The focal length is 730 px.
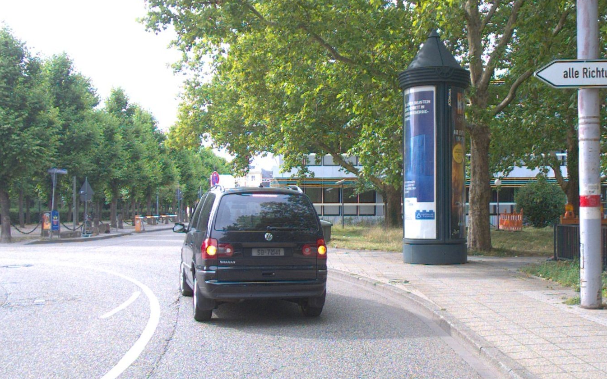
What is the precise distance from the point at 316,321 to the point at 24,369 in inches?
156

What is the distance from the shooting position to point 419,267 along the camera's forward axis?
15.8 m

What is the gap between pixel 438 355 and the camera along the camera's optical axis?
7381mm

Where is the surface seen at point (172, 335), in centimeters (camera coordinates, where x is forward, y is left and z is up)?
(862, 154, -164)

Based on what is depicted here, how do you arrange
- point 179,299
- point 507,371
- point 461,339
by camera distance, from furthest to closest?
point 179,299
point 461,339
point 507,371

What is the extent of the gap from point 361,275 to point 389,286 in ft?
6.50

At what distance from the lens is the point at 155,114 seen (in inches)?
2799

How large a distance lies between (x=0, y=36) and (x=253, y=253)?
31.7 meters

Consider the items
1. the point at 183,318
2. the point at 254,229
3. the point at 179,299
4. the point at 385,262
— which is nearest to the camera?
the point at 254,229

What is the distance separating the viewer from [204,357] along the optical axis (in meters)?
7.37

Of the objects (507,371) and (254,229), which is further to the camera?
(254,229)

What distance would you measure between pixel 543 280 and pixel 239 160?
32.6 metres

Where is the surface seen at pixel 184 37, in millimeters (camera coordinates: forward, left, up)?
(17847, 2878, 3504)

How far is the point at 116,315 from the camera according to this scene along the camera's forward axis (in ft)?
34.1

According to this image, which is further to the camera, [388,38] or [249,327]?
[388,38]

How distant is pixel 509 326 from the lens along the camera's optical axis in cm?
842

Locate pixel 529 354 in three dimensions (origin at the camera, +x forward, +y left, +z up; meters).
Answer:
(6.84, -2.16, -1.51)

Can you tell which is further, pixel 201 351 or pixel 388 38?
pixel 388 38

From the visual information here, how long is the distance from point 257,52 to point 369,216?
37490mm

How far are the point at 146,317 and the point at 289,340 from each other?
2.79 metres

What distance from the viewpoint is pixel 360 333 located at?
8.76 m

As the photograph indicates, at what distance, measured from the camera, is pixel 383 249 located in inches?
859

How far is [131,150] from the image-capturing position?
2037 inches
